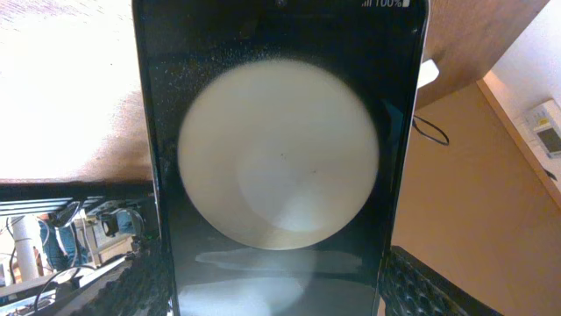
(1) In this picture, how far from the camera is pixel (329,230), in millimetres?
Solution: 85 millimetres
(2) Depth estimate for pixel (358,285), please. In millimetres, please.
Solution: 94 millimetres
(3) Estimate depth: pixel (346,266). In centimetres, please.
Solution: 9.1 centimetres
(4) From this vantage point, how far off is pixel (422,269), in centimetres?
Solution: 7.5 centimetres
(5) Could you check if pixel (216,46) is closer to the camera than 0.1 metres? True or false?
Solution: true
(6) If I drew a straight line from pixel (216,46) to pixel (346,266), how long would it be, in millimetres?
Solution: 75 millimetres
